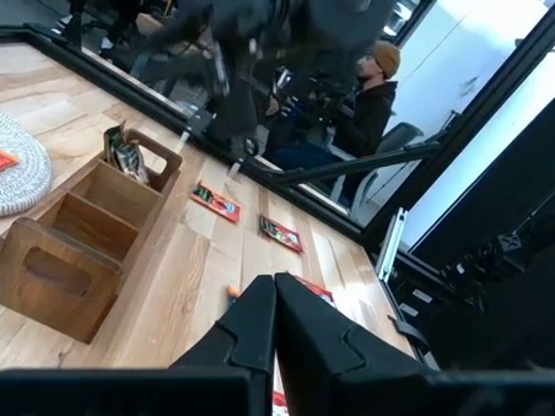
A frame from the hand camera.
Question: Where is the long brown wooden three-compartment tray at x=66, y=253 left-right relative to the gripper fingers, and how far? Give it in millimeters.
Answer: 113 millimeters left, more or less.

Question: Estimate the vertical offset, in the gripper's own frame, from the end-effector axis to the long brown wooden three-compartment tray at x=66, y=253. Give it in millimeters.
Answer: Go 40 millimeters down.

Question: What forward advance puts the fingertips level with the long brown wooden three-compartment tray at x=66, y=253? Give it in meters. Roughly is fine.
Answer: That'd be 0.12 meters.

